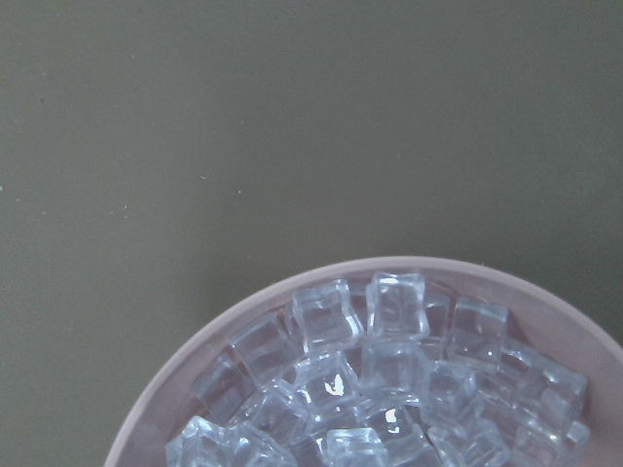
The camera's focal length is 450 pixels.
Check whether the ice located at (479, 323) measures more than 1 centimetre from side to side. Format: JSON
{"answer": true}
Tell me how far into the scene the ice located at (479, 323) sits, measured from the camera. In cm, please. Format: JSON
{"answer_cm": 18.5}
